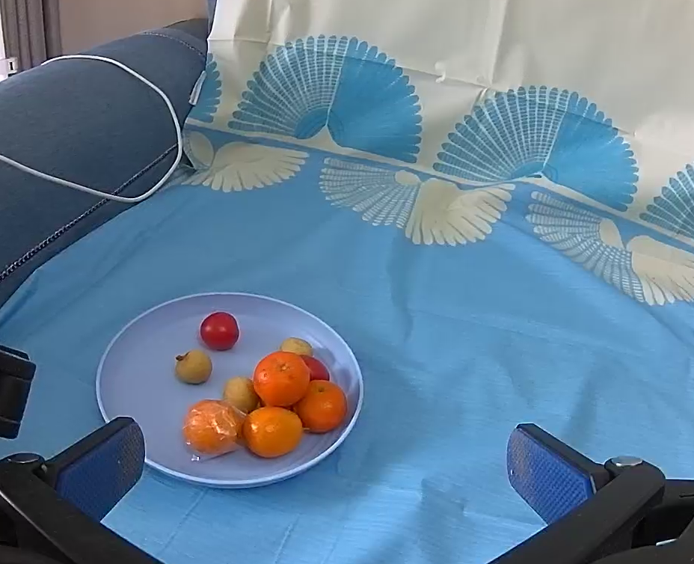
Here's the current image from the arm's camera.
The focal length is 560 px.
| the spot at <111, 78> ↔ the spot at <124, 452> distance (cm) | 59.0 |
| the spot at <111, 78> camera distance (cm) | 58.7 |
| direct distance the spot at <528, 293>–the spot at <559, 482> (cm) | 48.2 |
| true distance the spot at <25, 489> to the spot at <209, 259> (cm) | 48.8 |
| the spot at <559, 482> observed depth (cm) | 10.3 |
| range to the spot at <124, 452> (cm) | 11.7 |
